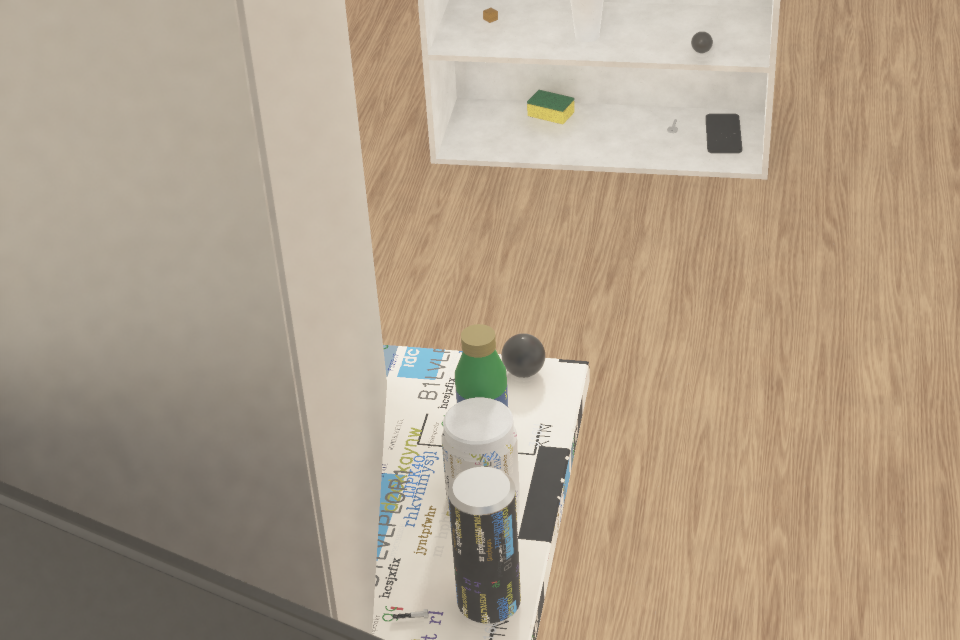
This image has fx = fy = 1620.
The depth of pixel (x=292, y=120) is 0.98 metres.
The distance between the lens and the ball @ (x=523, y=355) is 1.54 metres.
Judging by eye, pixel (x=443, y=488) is 1.45 metres from the camera.
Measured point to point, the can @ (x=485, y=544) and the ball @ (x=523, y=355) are 0.31 metres apart.
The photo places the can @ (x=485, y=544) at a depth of 1.26 metres.
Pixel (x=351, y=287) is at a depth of 1.28 metres.
